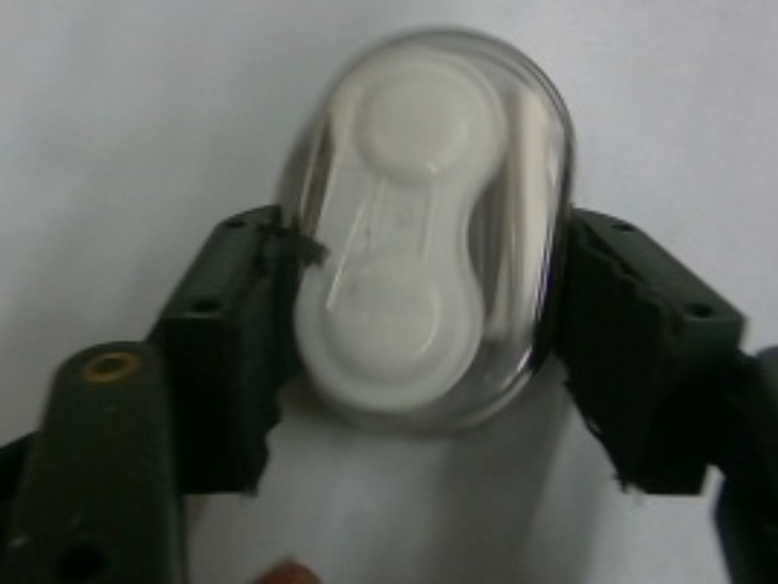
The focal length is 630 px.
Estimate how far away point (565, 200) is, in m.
0.090
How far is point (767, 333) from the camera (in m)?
0.103
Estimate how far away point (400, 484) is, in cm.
9.9
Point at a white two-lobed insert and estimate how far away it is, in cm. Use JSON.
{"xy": [389, 302], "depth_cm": 8.3}
